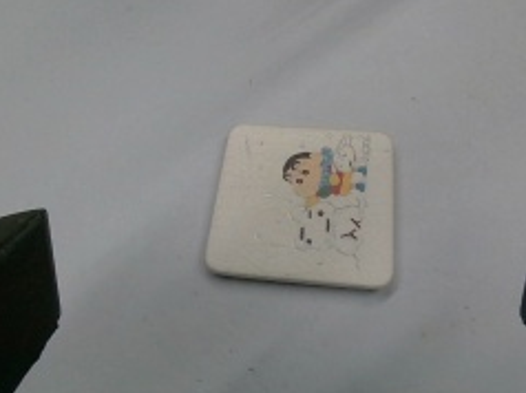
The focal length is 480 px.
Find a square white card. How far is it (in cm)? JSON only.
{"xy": [301, 230], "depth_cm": 15.9}
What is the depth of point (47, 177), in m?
0.179
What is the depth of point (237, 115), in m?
0.186
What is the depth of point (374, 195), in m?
0.163
